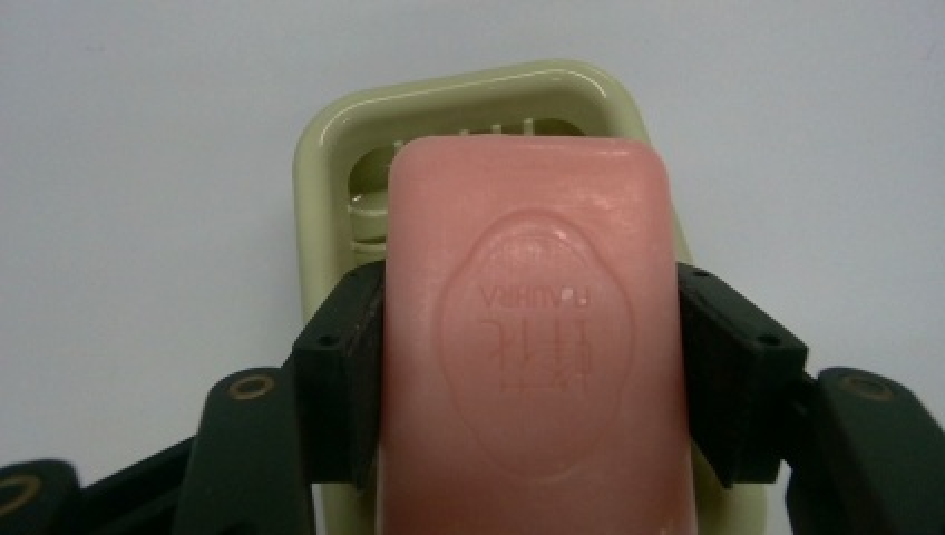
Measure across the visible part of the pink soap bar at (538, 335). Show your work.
Physical size ≈ 4.9 cm
Opposite edges: (386, 335), (678, 335)
Size in pixels = 678 − 386 = 292 px
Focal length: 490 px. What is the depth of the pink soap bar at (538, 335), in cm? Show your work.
Distance = focal length × physical size ÷ size in pixels = 490 × 4.9 ÷ 292 = 8.2 cm
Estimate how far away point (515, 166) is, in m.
0.085
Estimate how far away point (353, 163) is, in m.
0.126
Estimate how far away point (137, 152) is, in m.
0.153
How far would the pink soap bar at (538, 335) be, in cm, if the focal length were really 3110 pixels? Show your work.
Distance = focal length × physical size ÷ size in pixels = 3110 × 4.9 ÷ 292 = 52.2 cm
